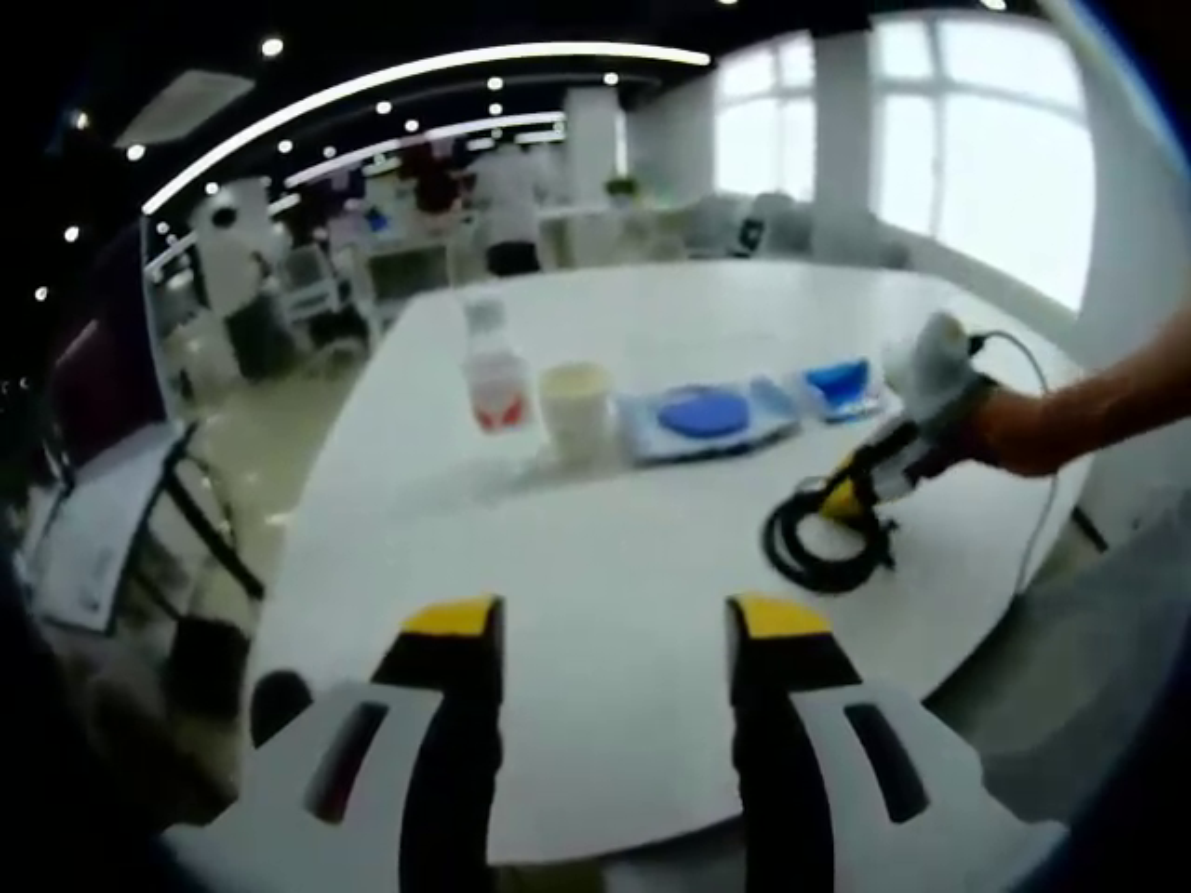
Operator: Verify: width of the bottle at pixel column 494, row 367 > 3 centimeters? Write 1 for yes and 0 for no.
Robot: 1
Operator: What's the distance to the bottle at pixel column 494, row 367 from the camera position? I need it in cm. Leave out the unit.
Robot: 31.2
